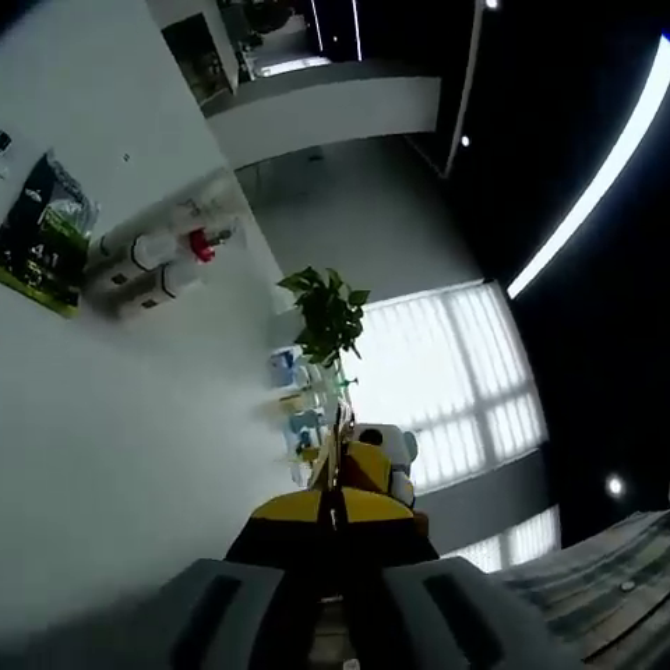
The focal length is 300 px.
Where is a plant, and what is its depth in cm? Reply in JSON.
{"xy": [332, 317], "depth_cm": 101.8}
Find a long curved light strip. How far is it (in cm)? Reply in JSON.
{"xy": [533, 265], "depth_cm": 171.7}
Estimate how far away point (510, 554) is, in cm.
190.5
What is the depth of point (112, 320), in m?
0.26
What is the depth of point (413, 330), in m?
2.50
